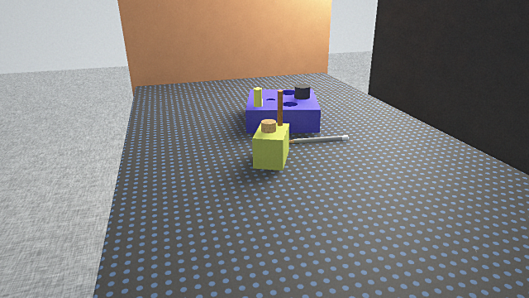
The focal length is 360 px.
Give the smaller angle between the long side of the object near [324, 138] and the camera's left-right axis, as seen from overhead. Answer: 9 degrees
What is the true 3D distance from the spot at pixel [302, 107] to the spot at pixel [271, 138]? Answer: 170 mm
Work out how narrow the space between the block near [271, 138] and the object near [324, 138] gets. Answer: 25 mm
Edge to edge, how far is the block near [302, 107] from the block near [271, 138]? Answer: 75 mm
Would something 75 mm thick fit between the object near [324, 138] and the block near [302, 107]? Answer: no
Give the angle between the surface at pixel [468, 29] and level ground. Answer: 90 degrees
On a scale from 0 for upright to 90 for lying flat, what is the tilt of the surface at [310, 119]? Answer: 0 degrees
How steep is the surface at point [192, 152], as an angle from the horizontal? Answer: 0 degrees
